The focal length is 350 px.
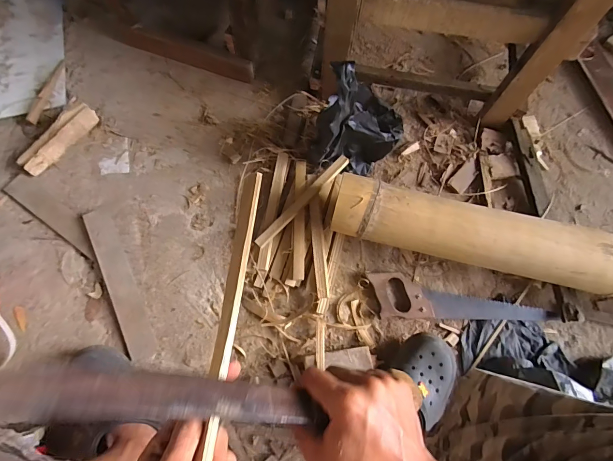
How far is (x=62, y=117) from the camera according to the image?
805 millimetres

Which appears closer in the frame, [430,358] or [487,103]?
[430,358]

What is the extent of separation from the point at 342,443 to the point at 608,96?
1.061 metres

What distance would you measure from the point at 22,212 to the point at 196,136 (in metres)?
0.416

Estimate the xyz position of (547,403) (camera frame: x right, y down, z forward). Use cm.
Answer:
(29.4, 21.0, 42.8)

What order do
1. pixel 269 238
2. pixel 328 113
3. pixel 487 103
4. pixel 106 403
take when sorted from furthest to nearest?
pixel 487 103 → pixel 269 238 → pixel 328 113 → pixel 106 403

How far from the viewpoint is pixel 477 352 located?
72.1 cm

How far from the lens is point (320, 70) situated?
0.795 meters

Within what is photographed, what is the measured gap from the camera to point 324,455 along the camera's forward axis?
10.66 inches

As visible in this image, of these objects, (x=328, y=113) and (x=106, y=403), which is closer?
(x=106, y=403)

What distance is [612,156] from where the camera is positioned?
0.835 metres

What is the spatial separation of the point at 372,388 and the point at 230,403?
0.109 meters

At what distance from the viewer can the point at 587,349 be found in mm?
732

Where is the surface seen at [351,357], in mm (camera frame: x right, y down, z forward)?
(88, 247, 687)

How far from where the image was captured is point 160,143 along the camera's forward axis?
0.849m

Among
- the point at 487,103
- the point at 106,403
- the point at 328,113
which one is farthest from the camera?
the point at 487,103

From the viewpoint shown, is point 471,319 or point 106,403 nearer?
point 106,403

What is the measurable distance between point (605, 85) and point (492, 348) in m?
0.713

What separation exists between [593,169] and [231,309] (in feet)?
3.035

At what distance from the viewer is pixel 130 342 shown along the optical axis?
2.276ft

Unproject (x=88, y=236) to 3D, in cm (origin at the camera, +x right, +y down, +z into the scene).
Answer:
(-46.7, 1.3, 75.1)

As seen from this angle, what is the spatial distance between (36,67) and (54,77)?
7.3 cm

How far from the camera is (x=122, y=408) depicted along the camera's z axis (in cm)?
22.5
